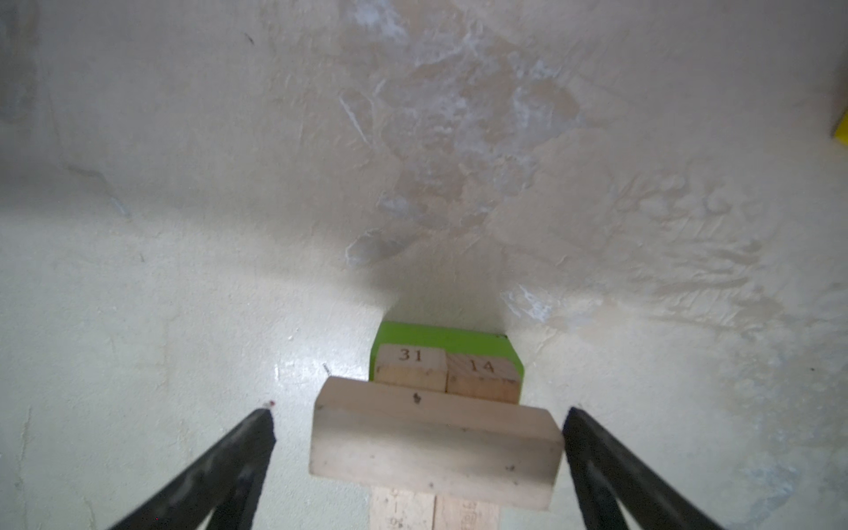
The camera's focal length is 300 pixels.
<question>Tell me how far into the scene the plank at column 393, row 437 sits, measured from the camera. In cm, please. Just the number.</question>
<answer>8.9</answer>
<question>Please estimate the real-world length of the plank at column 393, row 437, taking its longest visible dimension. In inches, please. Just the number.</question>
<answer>2.9</answer>
